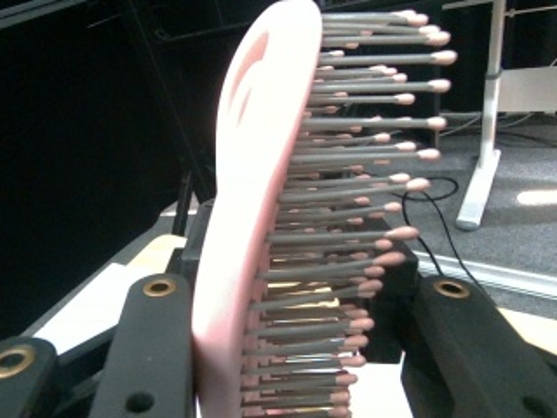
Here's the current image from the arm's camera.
- Which one is less deep in the scene, the spot at <530, 70> or the brush at <251, 175>?
= brush at <251, 175>
- whether the spot at <291, 401> is farther from the viewer than the spot at <155, 218>
(Y/N)
= N
- In this picture, how far from the camera is the spot at <16, 86>? (in inches)
= 37.6
- Is the spot at <483, 312> or is the spot at <145, 187> the farther one from the camera?
= spot at <145, 187>
- Camera distance of the spot at <23, 263>? (in inches)
= 41.0
- How far off is the brush at <251, 175> from the spot at <155, 218>? (in inches)
= 59.5
